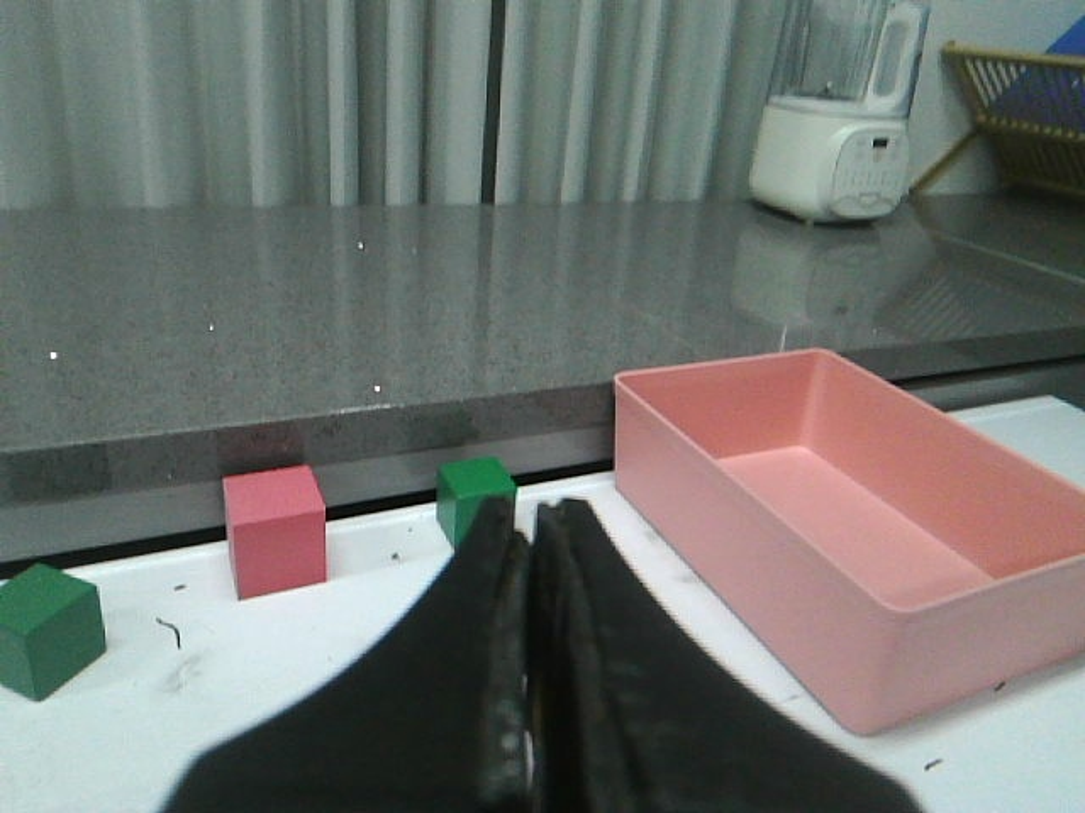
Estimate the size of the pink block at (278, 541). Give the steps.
True size ≈ 8.3 cm
Opposite edges: (268, 470), (286, 588)
Size in the image = √((286 − 268)² + (588 − 470)²) = 119 px
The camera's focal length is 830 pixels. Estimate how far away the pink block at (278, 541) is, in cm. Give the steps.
Depth = focal length × true size / size in the image = 830 × 8.3 / 119 = 57.9 cm
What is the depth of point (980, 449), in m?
0.66
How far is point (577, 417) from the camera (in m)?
0.71
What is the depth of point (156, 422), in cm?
58.3
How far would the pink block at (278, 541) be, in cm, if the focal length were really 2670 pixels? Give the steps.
Depth = focal length × true size / size in the image = 2670 × 8.3 / 119 = 186.2 cm
